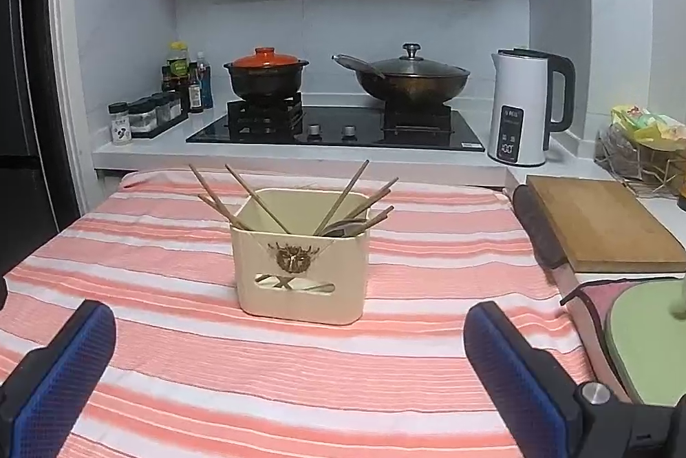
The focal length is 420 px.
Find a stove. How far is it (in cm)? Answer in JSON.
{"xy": [289, 121], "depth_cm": 117.6}
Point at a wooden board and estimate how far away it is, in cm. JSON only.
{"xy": [603, 230], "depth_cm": 49.7}
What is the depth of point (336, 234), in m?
0.500
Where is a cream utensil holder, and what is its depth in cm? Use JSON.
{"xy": [301, 277], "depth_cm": 48.3}
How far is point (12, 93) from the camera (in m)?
1.003
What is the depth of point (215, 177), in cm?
94.3
